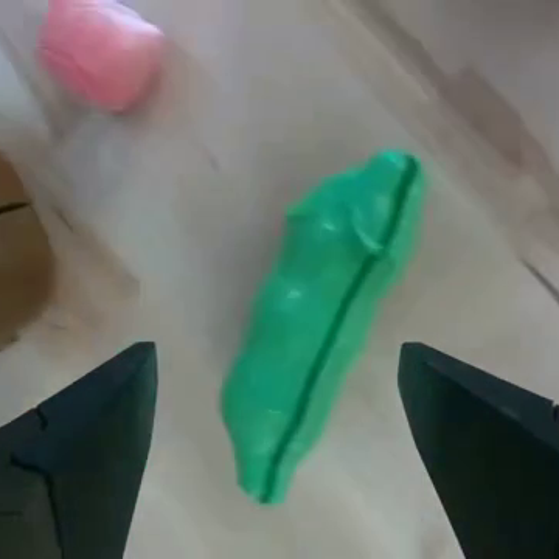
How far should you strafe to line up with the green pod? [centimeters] Right by 0.9 centimetres.
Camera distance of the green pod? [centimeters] 12.5 centimetres.
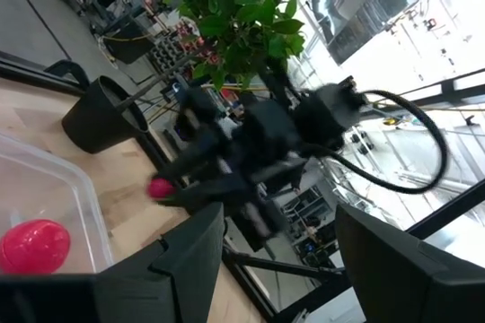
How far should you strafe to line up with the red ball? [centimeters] Left by 20.0 centimetres.
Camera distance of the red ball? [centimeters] 24.7 centimetres.
